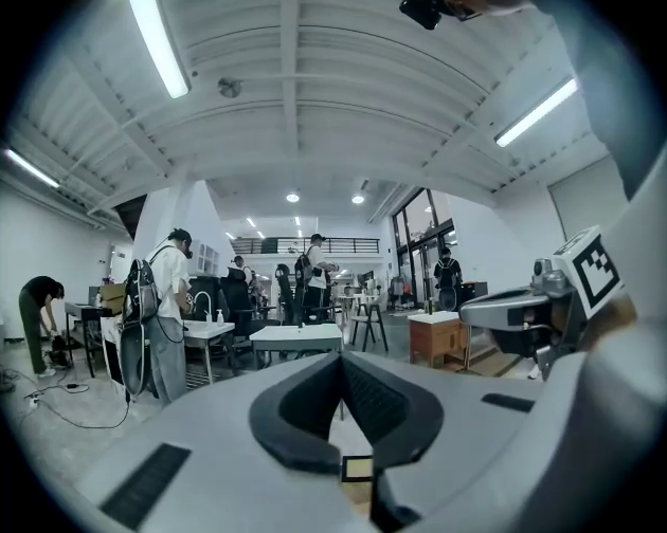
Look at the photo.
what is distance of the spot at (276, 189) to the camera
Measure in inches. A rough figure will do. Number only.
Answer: 226
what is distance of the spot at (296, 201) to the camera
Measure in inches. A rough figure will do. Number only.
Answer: 257
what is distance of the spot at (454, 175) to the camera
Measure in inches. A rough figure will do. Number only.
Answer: 78
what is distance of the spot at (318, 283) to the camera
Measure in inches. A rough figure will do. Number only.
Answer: 92
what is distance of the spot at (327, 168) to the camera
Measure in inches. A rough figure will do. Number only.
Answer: 72
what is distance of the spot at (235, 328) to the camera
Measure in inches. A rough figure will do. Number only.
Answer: 57
